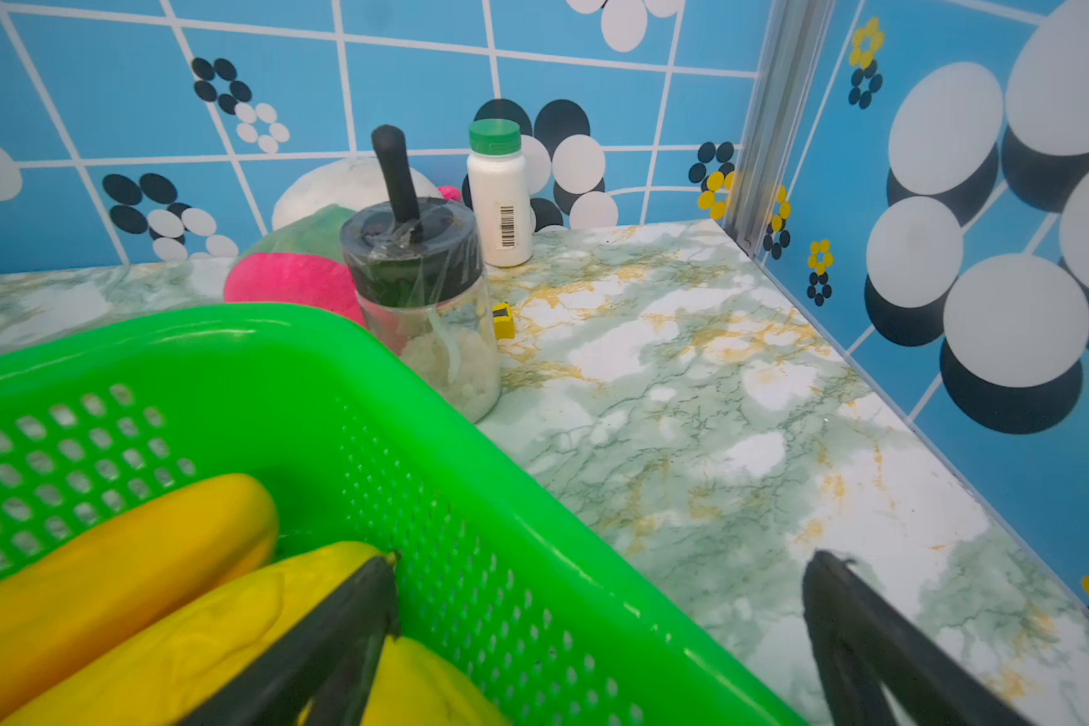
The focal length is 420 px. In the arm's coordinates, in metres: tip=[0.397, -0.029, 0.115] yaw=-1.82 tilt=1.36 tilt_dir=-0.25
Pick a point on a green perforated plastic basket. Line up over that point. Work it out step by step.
Green perforated plastic basket: pixel (155, 336)
Where the gripper would land: (588, 601)
Gap right in the picture ≈ -0.164 m
Gap up in the picture ≈ 0.082 m
Picture right, in the arm's axes = (cos(yaw), sin(yaw)) = (cos(-1.82), sin(-1.82)) = (-0.247, -0.969)
Picture up, in the arm's axes = (-sin(yaw), cos(yaw)) = (0.969, -0.247)
Move = gap right · picture right + gap up · picture up = -0.164 · (-0.247, -0.969) + 0.082 · (0.969, -0.247) = (0.120, 0.139) m
Target = tip + move = (0.397, -0.029) + (0.120, 0.139) = (0.517, 0.110) m
Length of the move = √(0.120² + 0.139²) = 0.184 m
Lined up before the move (within 0.02 m)? 0.184 ≥ 0.02, so no
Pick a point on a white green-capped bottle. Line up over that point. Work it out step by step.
White green-capped bottle: pixel (496, 192)
Where the gripper would land: (588, 601)
Gap right in the picture ≈ -0.074 m
Gap up in the picture ≈ 0.284 m
Picture right, in the arm's axes = (cos(yaw), sin(yaw)) = (cos(-1.82), sin(-1.82)) = (-0.247, -0.969)
Picture up, in the arm's axes = (-sin(yaw), cos(yaw)) = (0.969, -0.247)
Move = gap right · picture right + gap up · picture up = -0.074 · (-0.247, -0.969) + 0.284 · (0.969, -0.247) = (0.293, 0.002) m
Target = tip + move = (0.397, -0.029) + (0.293, 0.002) = (0.690, -0.027) m
Length of the move = √(0.293² + 0.002²) = 0.293 m
Lined up before the move (within 0.02 m)? 0.293 ≥ 0.02, so no
